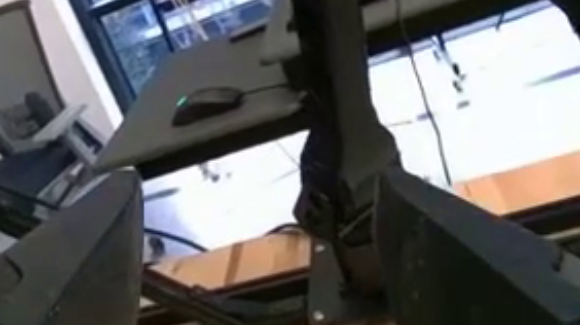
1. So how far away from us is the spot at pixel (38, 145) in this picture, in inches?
92.6 inches
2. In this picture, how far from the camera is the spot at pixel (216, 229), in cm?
266.4 centimetres
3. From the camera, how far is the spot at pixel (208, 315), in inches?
25.4 inches
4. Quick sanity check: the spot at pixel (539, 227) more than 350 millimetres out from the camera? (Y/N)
Y
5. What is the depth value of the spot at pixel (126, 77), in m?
3.694 metres
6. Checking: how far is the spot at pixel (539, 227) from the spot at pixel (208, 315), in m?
0.312 metres
